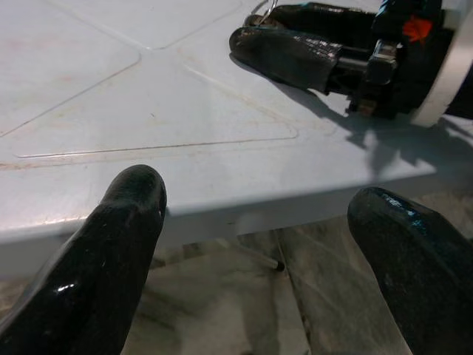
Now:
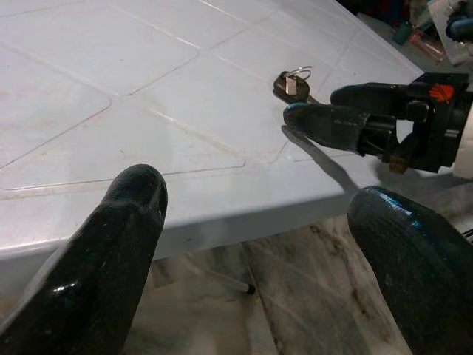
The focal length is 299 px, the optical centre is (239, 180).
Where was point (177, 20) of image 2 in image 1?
out of view
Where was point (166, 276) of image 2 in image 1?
[196, 248]
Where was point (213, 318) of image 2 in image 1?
[241, 292]
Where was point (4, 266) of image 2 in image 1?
[13, 249]
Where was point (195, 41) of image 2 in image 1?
out of view
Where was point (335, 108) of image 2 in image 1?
moved
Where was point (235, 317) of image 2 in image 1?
[263, 293]
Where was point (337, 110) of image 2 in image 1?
moved
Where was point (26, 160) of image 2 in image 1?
[40, 122]
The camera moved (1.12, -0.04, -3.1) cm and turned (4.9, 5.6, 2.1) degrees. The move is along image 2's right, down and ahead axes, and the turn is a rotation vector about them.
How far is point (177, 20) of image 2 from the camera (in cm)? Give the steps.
Same point in image 1: out of view, so can't triangulate
Estimated depth ≈ 29.5 cm
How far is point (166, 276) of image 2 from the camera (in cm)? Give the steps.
Same point in image 1: (196, 248)
Lens distortion: small
With the camera's turn undone = (196, 248) rotated by (-4.9, -5.6, -2.1) degrees = (167, 279)
Disparity in y = 279 - 276 = 3 px, too small to triangulate
Estimated depth ≈ 86.3 cm
